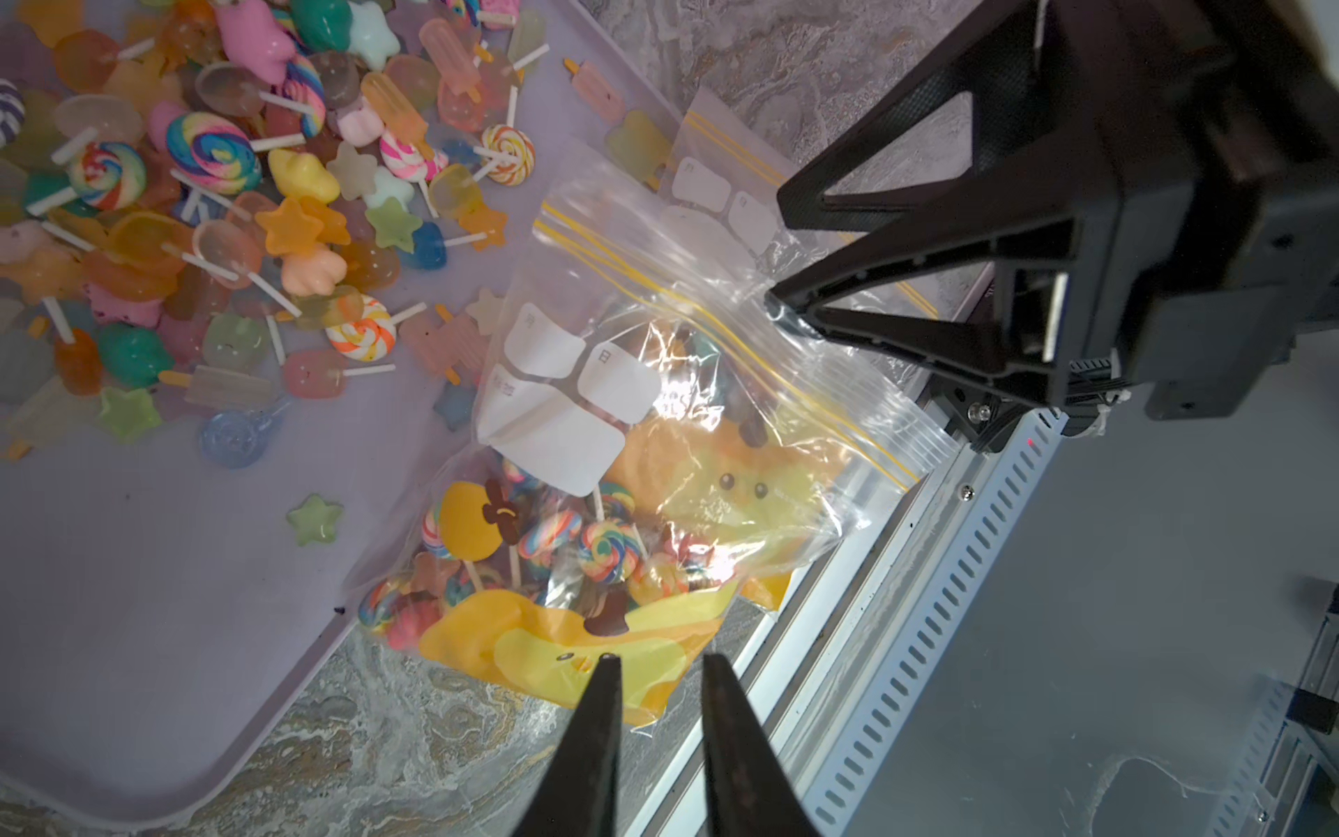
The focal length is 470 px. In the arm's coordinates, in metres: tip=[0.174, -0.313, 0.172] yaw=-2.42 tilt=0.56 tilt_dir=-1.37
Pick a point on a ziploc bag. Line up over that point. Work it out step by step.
Ziploc bag: at (690, 443)
Spot straight below the gripper: (596, 553)
Error right in the picture: about 0.034 m
Error up in the picture: about 0.040 m
Picture right, in the arm's axes = (cos(yaw), sin(yaw)) = (cos(-2.42), sin(-2.42)) = (-0.751, -0.661)
Picture up, in the arm's axes = (-sin(yaw), cos(yaw)) = (0.661, -0.751)
Move = error right * picture right + error up * picture up = 0.034 * (-0.751, -0.661) + 0.040 * (0.661, -0.751) = (0.001, -0.053) m
New position = tip + move = (0.174, -0.313) + (0.001, -0.053) = (0.175, -0.366) m
Length of the move = sqrt(0.001^2 + (-0.053)^2) = 0.053 m
Already lined up (within 0.02 m)? 0.053 >= 0.02, so no
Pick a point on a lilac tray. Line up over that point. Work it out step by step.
Lilac tray: at (169, 623)
Spot straight below the gripper: (596, 553)
Error right in the picture: about -0.167 m
Error up in the picture: about -0.031 m
Picture right, in the arm's axes = (cos(yaw), sin(yaw)) = (cos(-2.42), sin(-2.42)) = (-0.751, -0.661)
Picture up, in the arm's axes = (-sin(yaw), cos(yaw)) = (0.661, -0.751)
Move = error right * picture right + error up * picture up = -0.167 * (-0.751, -0.661) + (-0.031) * (0.661, -0.751) = (0.105, 0.134) m
New position = tip + move = (0.174, -0.313) + (0.105, 0.134) = (0.279, -0.179) m
Length of the move = sqrt(0.105^2 + 0.134^2) = 0.170 m
Already lined up (within 0.02 m)? 0.170 >= 0.02, so no
